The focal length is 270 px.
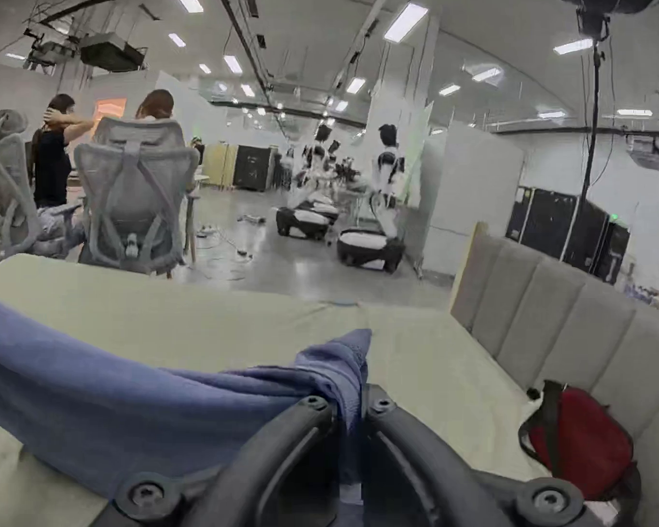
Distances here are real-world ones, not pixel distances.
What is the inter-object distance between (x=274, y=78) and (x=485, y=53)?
5.77 m

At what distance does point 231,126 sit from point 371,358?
7.99 meters

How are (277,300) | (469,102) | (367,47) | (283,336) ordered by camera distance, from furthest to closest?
1. (469,102)
2. (367,47)
3. (277,300)
4. (283,336)

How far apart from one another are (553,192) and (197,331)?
4.34m

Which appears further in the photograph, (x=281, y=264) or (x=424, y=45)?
(x=424, y=45)

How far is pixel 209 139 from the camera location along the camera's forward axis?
6530mm

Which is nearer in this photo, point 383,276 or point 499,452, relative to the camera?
point 499,452

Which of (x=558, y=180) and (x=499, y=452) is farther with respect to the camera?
(x=558, y=180)

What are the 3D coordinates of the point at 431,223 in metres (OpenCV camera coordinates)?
(1.093, -0.431, 2.800)

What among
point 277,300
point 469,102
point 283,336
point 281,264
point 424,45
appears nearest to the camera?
point 283,336

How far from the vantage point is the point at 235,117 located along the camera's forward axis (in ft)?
22.40

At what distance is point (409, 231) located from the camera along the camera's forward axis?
337.5 centimetres

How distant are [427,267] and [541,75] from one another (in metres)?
6.41

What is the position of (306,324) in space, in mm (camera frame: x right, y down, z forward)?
(-69, 175, 780)

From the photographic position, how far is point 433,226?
280.6 cm

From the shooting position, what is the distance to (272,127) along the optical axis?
7.02 m

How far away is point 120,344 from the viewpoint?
1.687 ft

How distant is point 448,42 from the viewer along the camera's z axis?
4.68 meters

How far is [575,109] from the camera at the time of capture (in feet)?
14.45

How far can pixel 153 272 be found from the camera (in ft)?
3.62

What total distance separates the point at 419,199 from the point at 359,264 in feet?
3.88

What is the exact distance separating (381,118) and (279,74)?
3.89 meters

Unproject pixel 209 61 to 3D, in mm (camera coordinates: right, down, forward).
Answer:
(-3335, -5336, 5620)
